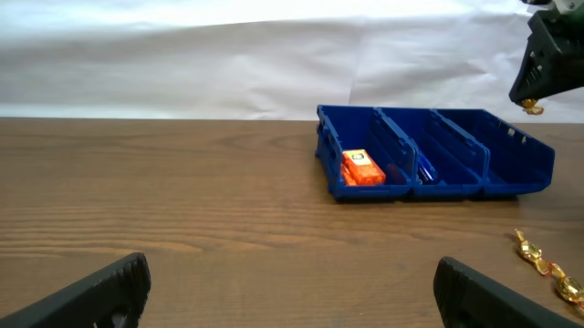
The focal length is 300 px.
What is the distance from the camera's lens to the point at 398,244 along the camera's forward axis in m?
0.341

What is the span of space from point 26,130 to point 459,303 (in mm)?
691

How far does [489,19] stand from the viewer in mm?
551

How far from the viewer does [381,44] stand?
55.6 cm

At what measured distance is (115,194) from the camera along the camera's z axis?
0.391m

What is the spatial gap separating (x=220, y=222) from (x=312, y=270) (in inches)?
4.89

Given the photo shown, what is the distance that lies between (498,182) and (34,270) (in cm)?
59.9

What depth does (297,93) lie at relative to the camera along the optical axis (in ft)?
1.957

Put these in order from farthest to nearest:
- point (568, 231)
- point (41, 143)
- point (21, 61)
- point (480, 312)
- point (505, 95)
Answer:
point (505, 95)
point (21, 61)
point (41, 143)
point (568, 231)
point (480, 312)

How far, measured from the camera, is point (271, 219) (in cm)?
36.7

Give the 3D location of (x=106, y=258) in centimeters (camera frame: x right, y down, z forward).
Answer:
(-18.5, 9.6, 30.2)

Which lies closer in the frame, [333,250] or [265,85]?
[333,250]

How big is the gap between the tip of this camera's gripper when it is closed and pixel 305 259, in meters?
0.229

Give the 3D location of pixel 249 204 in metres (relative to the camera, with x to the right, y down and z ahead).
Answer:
(-0.047, 0.052, 0.388)

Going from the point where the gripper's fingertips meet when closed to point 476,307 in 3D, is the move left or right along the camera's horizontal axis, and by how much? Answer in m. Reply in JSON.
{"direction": "right", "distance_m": 0.046}

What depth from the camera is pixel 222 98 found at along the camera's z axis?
23.26 inches

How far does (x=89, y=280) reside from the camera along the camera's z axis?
0.077 metres

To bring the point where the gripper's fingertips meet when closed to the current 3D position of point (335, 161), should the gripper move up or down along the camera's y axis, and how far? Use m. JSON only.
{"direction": "up", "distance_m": 0.040}

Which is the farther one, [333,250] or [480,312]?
[333,250]

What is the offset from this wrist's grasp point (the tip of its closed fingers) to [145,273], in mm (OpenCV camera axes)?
(-47, 1, 2)

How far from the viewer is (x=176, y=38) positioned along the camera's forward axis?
1.732 feet

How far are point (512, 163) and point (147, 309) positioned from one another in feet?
1.681

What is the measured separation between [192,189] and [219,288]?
0.544 ft

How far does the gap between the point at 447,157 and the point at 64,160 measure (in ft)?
1.923

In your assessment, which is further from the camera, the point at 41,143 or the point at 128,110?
the point at 128,110

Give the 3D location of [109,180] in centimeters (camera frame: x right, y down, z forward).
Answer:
(-24.9, 2.3, 41.4)

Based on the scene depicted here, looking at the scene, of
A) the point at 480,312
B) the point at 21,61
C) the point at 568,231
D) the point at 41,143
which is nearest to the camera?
the point at 480,312
